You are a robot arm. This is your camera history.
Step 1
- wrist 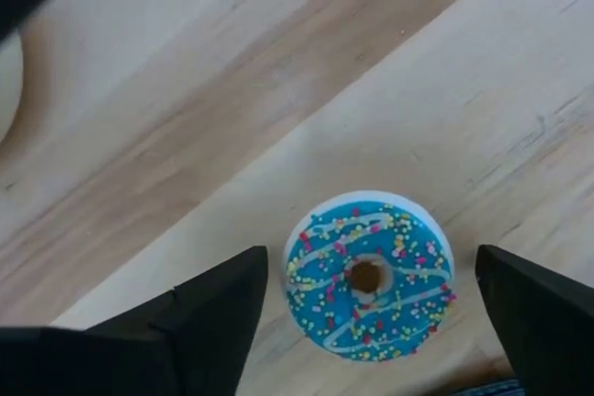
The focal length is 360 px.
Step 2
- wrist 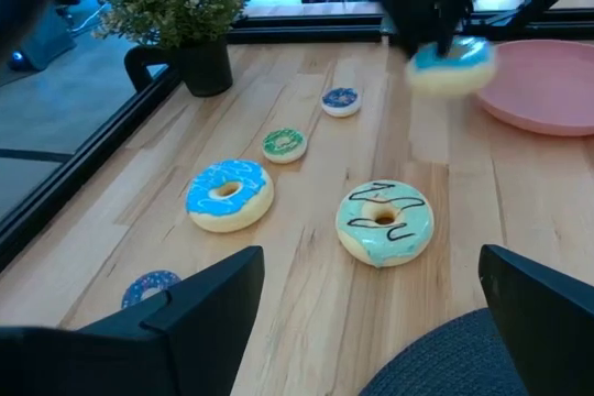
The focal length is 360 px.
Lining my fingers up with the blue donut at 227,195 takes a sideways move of 12 cm to the left.
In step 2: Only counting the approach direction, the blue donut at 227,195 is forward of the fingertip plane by 23 cm.
